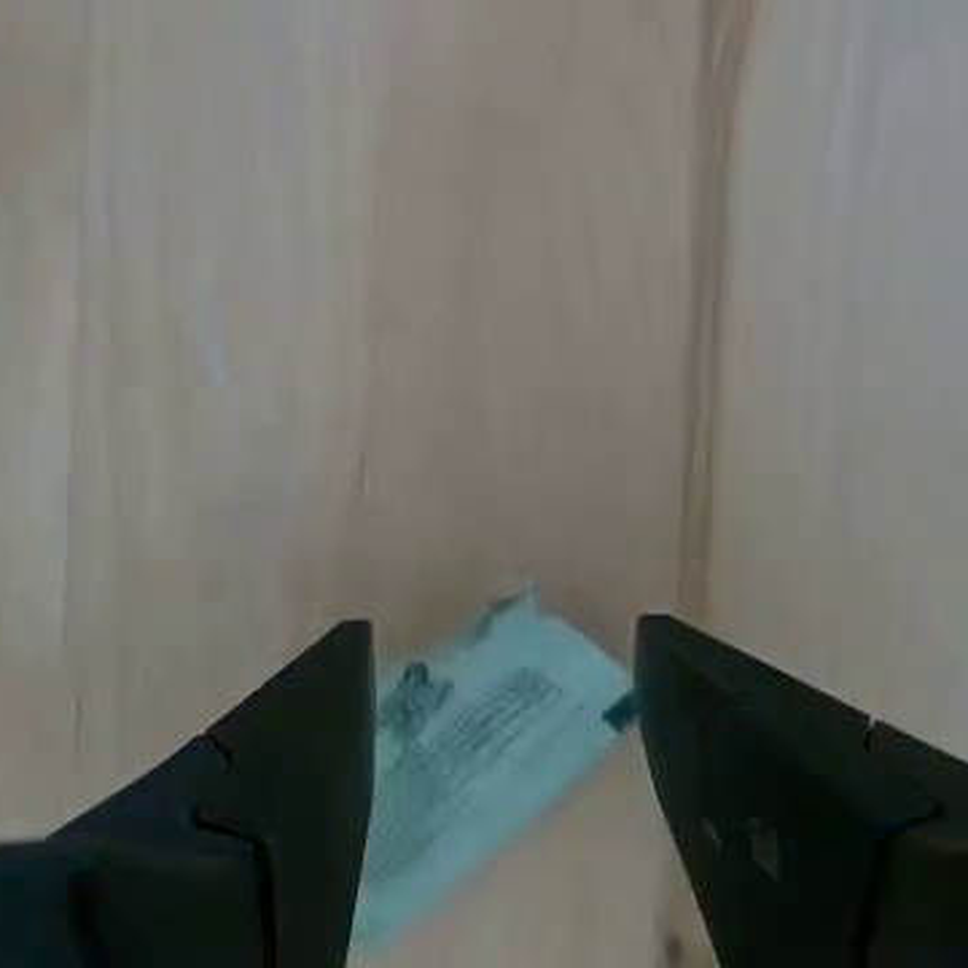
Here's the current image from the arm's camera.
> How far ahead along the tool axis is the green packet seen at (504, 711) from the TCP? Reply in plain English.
Along where the gripper points, the separation between its tips and the green packet seen at (504, 711) is 1.4 centimeters.
